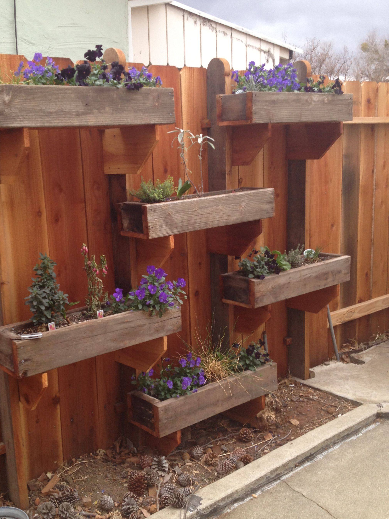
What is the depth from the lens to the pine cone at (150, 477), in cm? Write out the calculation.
Opposite edges: (147, 467), (151, 485)
True span across the view ≈ 9.7 cm
Span in pixels = √((151 − 147)² + (485 − 467)²) = 18 px
Focal length ≈ 520 px
Distance = focal length × true span / span in pixels = 520 × 9.7 / 18 = 280.2 cm
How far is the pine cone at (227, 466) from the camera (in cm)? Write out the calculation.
Opposite edges: (216, 471), (236, 461)
True span across the view ≈ 11.9 cm
Span in pixels = √((236 − 216)² + (471 − 461)²) = 22 px
Distance = focal length × true span / span in pixels = 520 × 11.9 / 22 = 281.3 cm
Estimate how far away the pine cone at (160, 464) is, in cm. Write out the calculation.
Opposite edges: (160, 455), (160, 475)
True span across the view ≈ 10.3 cm
Span in pixels = 475 − 455 = 20 px
Distance = focal length × true span / span in pixels = 520 × 10.3 / 20 = 267.8 cm
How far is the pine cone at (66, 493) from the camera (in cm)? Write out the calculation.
Opposite edges: (56, 499), (79, 499)
True span across the view ≈ 11.0 cm
Span in pixels = 79 − 56 = 23 px
Distance = focal length × true span / span in pixels = 520 × 11.0 / 23 = 248.7 cm
